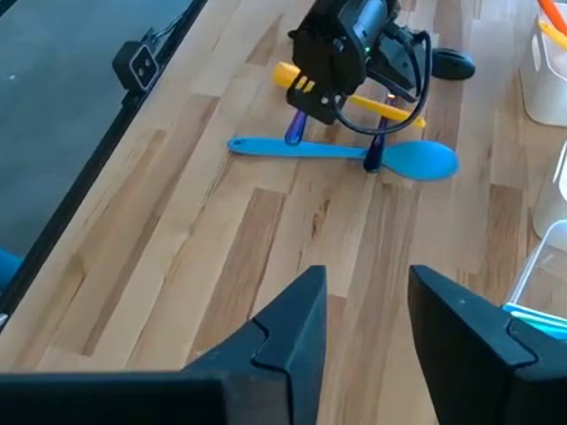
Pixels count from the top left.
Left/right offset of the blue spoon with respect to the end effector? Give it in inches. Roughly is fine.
Right 4 in

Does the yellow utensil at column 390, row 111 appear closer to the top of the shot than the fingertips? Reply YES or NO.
YES

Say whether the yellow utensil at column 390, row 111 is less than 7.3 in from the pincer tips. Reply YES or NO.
NO

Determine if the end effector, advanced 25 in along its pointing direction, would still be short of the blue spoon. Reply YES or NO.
NO

